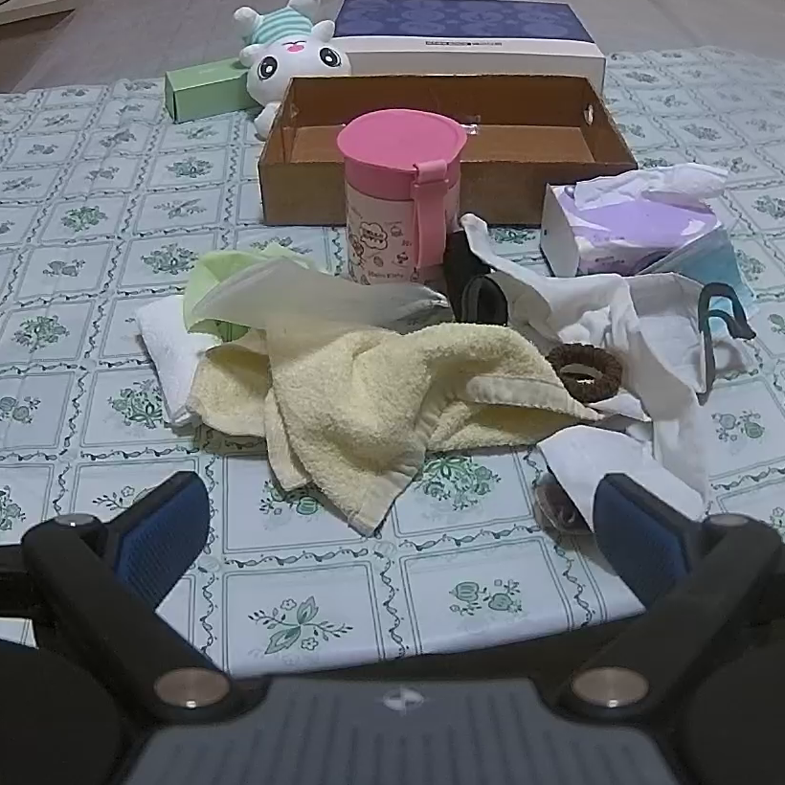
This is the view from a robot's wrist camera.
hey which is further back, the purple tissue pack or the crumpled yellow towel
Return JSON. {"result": "purple tissue pack"}
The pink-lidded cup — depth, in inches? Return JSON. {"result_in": 19.2}
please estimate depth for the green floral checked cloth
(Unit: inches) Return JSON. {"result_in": 24.8}
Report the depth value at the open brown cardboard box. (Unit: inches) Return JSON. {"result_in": 24.3}
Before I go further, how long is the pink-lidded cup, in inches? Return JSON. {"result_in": 5.1}
